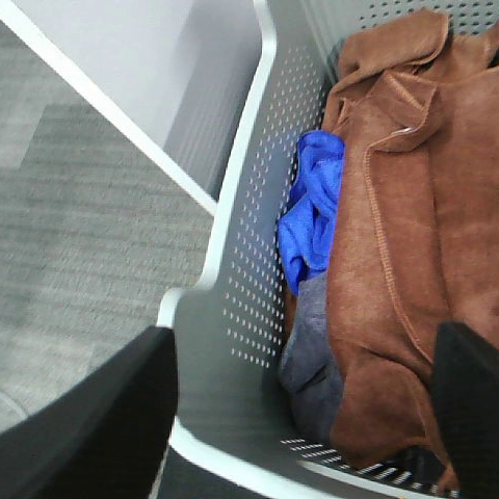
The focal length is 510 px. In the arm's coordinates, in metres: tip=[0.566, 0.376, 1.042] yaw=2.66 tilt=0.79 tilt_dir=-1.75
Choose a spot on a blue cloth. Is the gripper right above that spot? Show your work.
Blue cloth: at (306, 231)
Going straight down, the gripper lands at: (391, 407)
Offset right in the image ~ -0.063 m
Offset up in the image ~ 0.129 m
Image right, in the arm's axes = (cos(yaw), sin(yaw)) = (cos(2.66), sin(2.66)) = (-0.886, 0.463)
Image up, in the arm's axes = (-sin(yaw), cos(yaw)) = (-0.463, -0.886)
Move = offset right * image right + offset up * image up = -0.063 * (-0.886, 0.463) + 0.129 * (-0.463, -0.886) = (-0.004, -0.143) m
Goal = tip + move = (0.566, 0.376) + (-0.004, -0.143) = (0.562, 0.233) m
Distance to move = sqrt((-0.004)**2 + (-0.143)**2) = 0.143 m
Lined up (within 0.02 m)? 0.143 >= 0.02, so no
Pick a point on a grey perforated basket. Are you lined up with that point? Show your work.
Grey perforated basket: at (234, 430)
Going straight down, the gripper lands at: (391, 407)
Offset right in the image ~ -0.089 m
Offset up in the image ~ -0.014 m
Image right, in the arm's axes = (cos(yaw), sin(yaw)) = (cos(2.66), sin(2.66)) = (-0.886, 0.463)
Image up, in the arm's axes = (-sin(yaw), cos(yaw)) = (-0.463, -0.886)
Move = offset right * image right + offset up * image up = -0.089 * (-0.886, 0.463) + (-0.014) * (-0.463, -0.886) = (0.085, -0.029) m
Goal = tip + move = (0.566, 0.376) + (0.085, -0.029) = (0.651, 0.347) m
Distance to move = sqrt(0.085**2 + (-0.029)**2) = 0.090 m
Lined up (within 0.02 m)? 0.090 >= 0.02, so no
